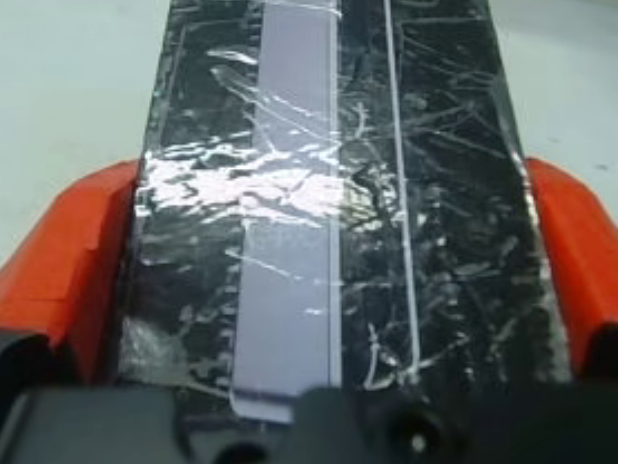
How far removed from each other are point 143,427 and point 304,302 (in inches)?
1.67

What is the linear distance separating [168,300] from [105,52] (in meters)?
0.118

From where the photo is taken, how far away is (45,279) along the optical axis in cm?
9.0

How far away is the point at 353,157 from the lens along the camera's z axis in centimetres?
11.2

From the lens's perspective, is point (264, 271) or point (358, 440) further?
point (264, 271)

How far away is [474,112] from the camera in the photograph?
4.54 inches

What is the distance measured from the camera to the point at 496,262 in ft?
0.325

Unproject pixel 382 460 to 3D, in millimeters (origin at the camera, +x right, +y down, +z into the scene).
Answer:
(6, 19, 54)

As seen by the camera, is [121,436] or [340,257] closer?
[121,436]

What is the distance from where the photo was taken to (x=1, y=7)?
203 millimetres

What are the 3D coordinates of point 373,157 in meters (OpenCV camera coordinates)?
(0.011, -0.012, 0.112)

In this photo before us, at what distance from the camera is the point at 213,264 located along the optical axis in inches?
4.02

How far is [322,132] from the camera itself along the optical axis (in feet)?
0.380

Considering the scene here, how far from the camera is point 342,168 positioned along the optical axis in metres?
0.111

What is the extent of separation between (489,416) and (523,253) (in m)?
0.047

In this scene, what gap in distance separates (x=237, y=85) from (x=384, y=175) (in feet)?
0.111

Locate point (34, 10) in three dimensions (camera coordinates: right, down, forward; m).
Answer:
(-0.082, -0.067, 0.205)

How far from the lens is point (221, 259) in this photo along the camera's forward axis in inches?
4.03

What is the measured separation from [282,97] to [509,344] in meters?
0.059
